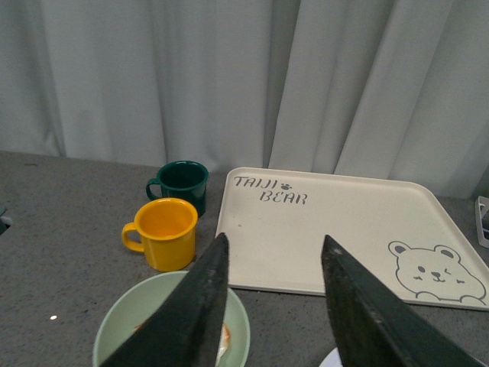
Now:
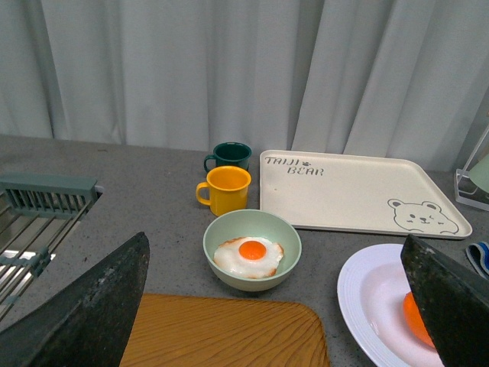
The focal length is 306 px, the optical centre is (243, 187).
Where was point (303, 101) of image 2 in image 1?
[281, 107]
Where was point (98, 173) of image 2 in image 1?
[15, 197]
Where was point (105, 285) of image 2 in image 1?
on the gripper
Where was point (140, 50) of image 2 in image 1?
[66, 38]
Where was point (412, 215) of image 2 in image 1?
[422, 269]
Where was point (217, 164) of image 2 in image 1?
[162, 191]
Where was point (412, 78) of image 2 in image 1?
[425, 79]
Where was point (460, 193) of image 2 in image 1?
[485, 234]
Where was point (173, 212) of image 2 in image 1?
[94, 260]
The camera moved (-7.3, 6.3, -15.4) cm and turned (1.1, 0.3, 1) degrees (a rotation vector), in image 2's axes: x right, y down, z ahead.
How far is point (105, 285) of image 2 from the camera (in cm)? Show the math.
In image 1: it moves with the camera, so can't triangulate
Depth by eye ≈ 7.3 cm
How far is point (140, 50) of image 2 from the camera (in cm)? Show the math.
In image 1: (66, 38)
Lens distortion: small
Corrected for the turn = (66, 38) rotated by (-1.1, -0.3, -1) degrees = (63, 48)
Shift in x = 63 − 140 = -77 px
Pixels from centre = 63 − 243 = -180 px
Depth = (focal length × move right − pixels from centre × move ahead) ÷ shift = (306 × (-7.3) − (-180) × (-15.4)) ÷ (-77) = (-2233.8 − 2772) ÷ (-77) = -5005.8 ÷ (-77) = 65.0 cm
